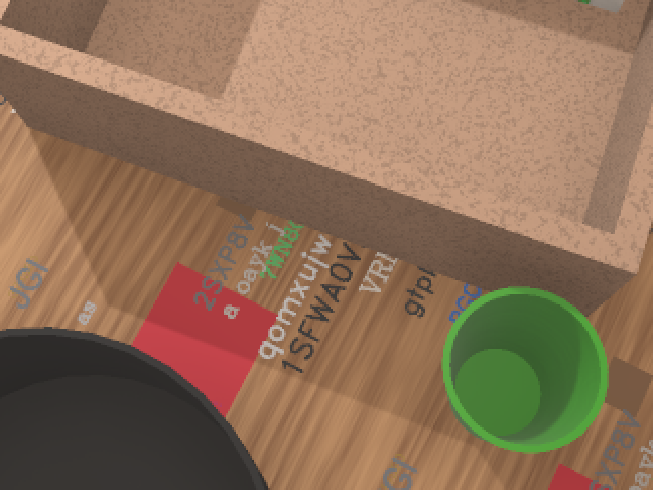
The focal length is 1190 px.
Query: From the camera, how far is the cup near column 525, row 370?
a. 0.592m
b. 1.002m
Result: a
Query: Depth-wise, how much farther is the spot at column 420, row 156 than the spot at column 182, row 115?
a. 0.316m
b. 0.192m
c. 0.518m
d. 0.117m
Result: d
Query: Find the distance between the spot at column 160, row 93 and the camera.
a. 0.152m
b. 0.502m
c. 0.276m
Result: b
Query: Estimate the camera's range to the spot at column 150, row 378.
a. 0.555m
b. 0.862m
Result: a
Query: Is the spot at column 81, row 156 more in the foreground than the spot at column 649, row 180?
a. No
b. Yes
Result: a
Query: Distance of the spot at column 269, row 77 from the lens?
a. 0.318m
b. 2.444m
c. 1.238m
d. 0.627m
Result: d
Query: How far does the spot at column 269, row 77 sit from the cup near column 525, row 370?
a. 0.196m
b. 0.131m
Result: a
